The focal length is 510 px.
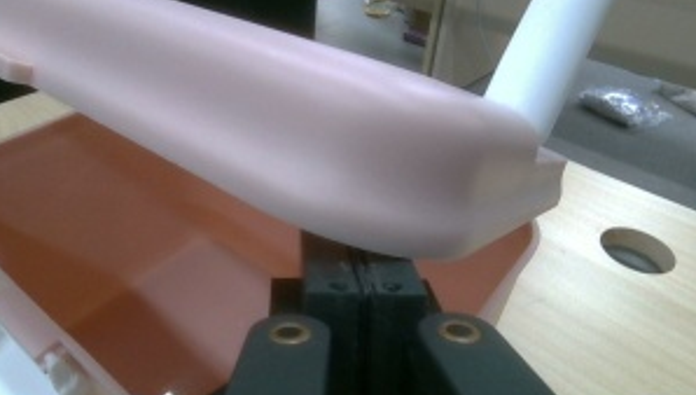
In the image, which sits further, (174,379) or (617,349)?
(617,349)

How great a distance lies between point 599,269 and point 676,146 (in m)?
1.665

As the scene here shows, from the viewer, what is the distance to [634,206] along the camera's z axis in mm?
435

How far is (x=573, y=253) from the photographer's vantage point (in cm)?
38.3

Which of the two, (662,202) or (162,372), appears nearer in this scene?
(162,372)

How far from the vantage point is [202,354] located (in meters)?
0.280

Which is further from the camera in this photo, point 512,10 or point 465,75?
point 465,75

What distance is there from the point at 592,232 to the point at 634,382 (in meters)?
0.132

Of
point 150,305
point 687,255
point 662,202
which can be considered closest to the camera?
point 150,305

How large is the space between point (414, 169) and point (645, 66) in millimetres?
1591

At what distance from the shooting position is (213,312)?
1.000ft

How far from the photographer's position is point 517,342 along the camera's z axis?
0.315 m

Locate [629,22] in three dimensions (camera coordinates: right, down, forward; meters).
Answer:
(0.719, -0.451, 1.398)

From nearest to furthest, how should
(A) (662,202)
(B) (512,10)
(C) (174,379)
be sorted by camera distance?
(C) (174,379), (A) (662,202), (B) (512,10)

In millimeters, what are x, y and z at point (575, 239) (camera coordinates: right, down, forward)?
(168, 32, 396)

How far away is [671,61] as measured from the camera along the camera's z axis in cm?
138.2

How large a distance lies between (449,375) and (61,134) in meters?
0.249

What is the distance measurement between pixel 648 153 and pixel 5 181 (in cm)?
186.5

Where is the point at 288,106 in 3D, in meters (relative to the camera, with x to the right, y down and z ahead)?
(-0.009, -0.014, 0.079)

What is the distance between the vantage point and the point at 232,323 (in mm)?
300

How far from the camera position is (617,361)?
0.311 m

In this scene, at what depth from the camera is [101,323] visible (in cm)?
28.6

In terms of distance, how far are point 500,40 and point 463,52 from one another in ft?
0.669
